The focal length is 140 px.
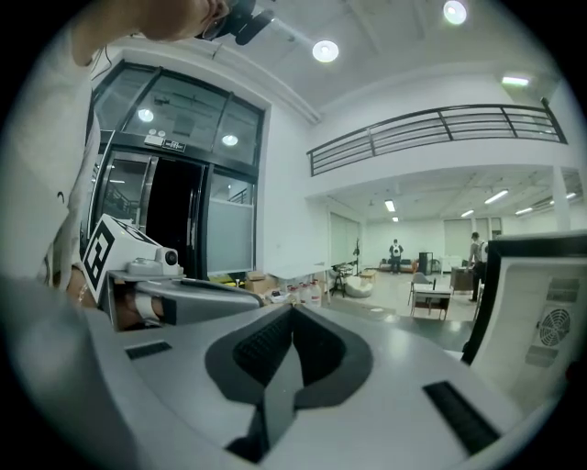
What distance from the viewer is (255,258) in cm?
254.6

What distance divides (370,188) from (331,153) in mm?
1292

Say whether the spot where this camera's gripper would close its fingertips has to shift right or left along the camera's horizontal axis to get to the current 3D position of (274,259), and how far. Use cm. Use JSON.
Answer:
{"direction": "left", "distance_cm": 39.7}

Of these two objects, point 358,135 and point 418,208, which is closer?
point 358,135

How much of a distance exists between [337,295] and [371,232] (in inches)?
173.51

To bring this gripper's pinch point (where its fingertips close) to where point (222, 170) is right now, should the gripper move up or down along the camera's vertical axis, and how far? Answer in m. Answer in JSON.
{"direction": "up", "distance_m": 1.204}

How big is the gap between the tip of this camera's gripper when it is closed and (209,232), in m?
2.366

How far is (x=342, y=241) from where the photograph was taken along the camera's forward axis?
16.637ft

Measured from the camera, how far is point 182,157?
158.2cm

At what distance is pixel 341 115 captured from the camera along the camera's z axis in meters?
2.786

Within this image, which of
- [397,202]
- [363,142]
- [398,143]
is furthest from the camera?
[397,202]

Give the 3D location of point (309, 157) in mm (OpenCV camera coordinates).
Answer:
(363, -2123, 3416)

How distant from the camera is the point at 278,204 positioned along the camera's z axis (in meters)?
2.655

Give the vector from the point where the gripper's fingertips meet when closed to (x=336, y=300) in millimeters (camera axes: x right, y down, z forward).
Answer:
(956, 1484, 2916)

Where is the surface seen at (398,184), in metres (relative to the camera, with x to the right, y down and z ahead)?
(2.181, -1.106, 2.434)

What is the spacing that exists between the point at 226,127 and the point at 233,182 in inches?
46.20

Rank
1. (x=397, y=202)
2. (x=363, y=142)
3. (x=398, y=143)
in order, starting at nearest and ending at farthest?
(x=398, y=143) → (x=363, y=142) → (x=397, y=202)

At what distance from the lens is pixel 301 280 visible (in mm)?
2580

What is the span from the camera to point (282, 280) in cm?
219.8

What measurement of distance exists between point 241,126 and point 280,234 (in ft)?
8.203

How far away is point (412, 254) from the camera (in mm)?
5254

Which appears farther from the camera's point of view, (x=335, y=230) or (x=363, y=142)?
(x=335, y=230)

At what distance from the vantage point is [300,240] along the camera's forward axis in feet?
10.231

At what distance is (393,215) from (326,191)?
4.042m

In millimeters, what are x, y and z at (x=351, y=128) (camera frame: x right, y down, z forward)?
(1303, -2530, 2610)

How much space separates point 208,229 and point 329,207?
3.363 m

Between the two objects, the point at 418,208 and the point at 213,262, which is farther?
the point at 418,208
